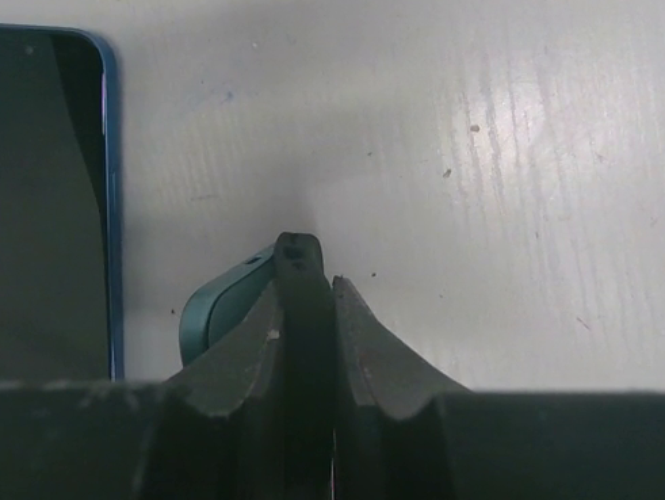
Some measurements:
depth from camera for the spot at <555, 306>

about 0.18 m

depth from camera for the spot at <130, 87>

about 0.18 m

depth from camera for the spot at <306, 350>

about 0.11 m

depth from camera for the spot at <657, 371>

about 0.18 m

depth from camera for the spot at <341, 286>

about 0.14 m

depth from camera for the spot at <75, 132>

about 0.18 m

